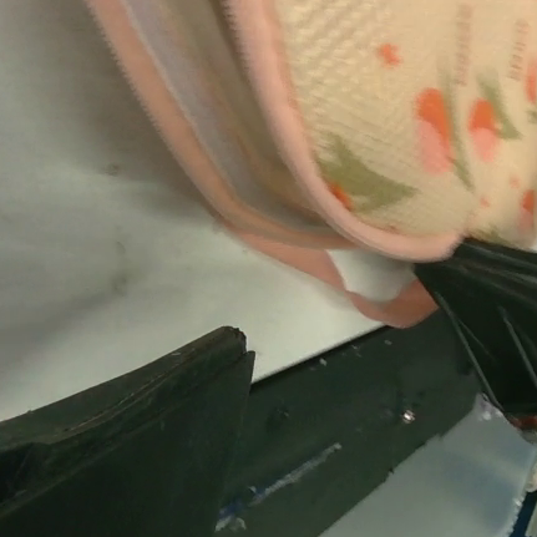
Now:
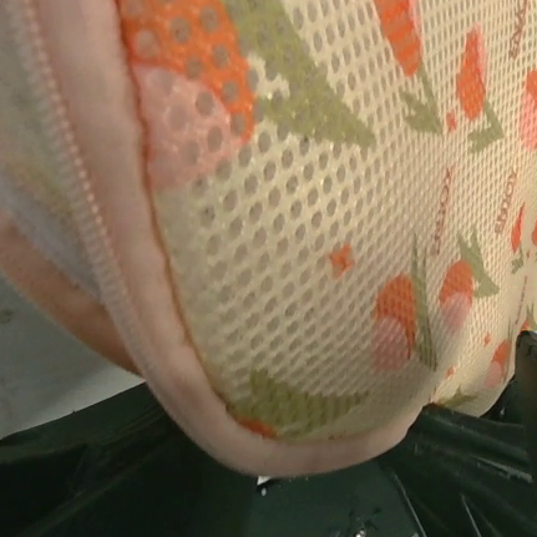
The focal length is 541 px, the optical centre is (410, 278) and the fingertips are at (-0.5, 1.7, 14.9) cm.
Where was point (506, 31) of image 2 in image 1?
out of view
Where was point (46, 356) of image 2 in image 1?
[147, 209]
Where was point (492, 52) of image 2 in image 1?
out of view
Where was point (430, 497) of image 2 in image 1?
[473, 322]
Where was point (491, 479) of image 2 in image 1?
[527, 289]
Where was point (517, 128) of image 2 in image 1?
out of view
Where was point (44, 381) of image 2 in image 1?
[147, 231]
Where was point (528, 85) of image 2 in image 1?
out of view
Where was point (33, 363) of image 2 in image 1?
[137, 213]
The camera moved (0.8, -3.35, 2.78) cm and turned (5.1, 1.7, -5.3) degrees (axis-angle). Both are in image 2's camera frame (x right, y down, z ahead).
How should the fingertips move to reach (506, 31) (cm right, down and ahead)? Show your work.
Match in image 1: out of view, so can't triangulate
Depth by eye ≈ 15.2 cm
Right of the camera = (x - centre x) · depth / focal length = (506 - 410) · 15.2 / 541 = 2.7 cm
Down from the camera = (y - centre y) · depth / focal length = (31 - 278) · 15.2 / 541 = -6.9 cm
From the fingertips = (right, down, depth) - fingertips = (2.7, -6.9, 15.2) - (-0.5, 1.7, 14.9) = (3.2, -8.6, 0.3) cm
Between the fingers? no
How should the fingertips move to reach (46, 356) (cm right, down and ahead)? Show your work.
Match in image 1: (147, 209)
Lens distortion: small
Corrected for the turn = (147, 209) rotated by (-5.1, -1.7, 5.3) degrees = (135, 232)
Disparity in y = 232 - 356 = -124 px
Pixels from centre = 232 - 278 = -46 px
Depth = (focal length · move down - pixels from centre · move ahead) / disparity = (541 · (-3.35) - (-46) · 2.78) / (-124) = (-1812.35 - (-127.88)) / (-124) = -1684.47 / (-124) = 13.6 cm
Right of the camera = (x - centre x) · depth / focal length = (46 - 410) · 13.6 / 541 = -9.2 cm
Down from the camera = (y - centre y) · depth / focal length = (356 - 278) · 13.6 / 541 = 2.0 cm
From the fingertips = (right, down, depth) - fingertips = (-9.2, 2.0, 13.6) - (-0.5, 1.7, 14.9) = (-8.7, 0.3, -1.3) cm
Between the fingers? no
